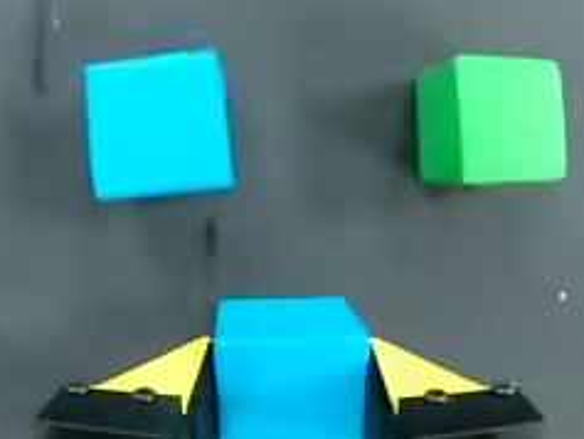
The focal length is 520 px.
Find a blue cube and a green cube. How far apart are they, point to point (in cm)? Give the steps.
Blue cube: pixel (158, 139), depth ≈ 10.9 cm
Green cube: pixel (494, 127), depth ≈ 11.5 cm
Difference across the image ≈ 7.6 cm
Depth difference = 11.5 - 10.9 = 0.6 cm
Total distance = √(difference across the image² + depth difference²) = √(7.6² + 0.6²) = 7.6 cm
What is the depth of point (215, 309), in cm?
13.9
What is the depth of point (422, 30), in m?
0.146
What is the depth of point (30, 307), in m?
0.134
